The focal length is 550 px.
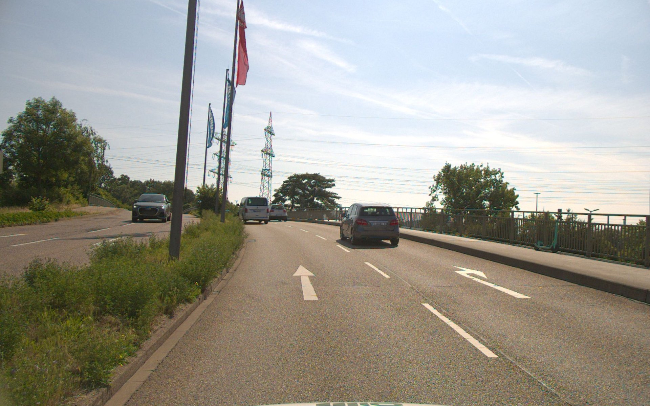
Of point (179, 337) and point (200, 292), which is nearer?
point (179, 337)

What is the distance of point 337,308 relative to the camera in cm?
804

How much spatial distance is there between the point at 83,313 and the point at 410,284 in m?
6.28

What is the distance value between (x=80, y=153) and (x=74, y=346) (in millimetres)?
39733

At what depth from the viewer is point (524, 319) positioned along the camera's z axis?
732 centimetres

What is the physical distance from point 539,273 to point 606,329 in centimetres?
548

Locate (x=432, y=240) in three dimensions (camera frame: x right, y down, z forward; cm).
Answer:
(385, 147, 2055)

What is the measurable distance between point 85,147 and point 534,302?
39.6 meters

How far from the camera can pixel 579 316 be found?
7.57 metres

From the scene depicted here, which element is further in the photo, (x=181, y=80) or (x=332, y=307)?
(x=181, y=80)

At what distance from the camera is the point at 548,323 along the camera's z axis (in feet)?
23.4

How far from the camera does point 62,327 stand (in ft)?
16.9

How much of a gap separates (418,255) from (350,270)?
4.35 m

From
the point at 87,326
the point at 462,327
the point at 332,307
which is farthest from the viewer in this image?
the point at 332,307

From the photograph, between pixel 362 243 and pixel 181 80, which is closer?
pixel 181 80

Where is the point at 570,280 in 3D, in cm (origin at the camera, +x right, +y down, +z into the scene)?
(484, 156, 1104)

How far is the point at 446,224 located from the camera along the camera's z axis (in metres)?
27.8

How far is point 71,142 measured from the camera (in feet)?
130

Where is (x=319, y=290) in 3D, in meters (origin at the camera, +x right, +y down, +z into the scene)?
(-0.20, 1.53, 9.61)

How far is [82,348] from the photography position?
395cm

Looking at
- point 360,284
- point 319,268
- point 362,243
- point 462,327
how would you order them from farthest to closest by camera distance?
point 362,243 → point 319,268 → point 360,284 → point 462,327

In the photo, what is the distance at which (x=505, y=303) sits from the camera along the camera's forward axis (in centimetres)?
859

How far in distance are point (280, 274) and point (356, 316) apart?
4.46 m
